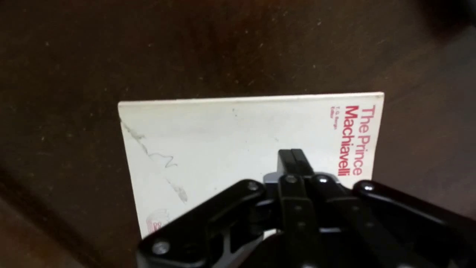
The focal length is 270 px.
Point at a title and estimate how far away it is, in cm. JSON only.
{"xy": [356, 140], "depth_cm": 21.5}
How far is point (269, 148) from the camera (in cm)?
21.3
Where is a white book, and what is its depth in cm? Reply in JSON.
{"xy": [203, 143], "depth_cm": 20.8}
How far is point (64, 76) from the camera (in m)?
0.186
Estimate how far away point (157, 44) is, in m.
0.182
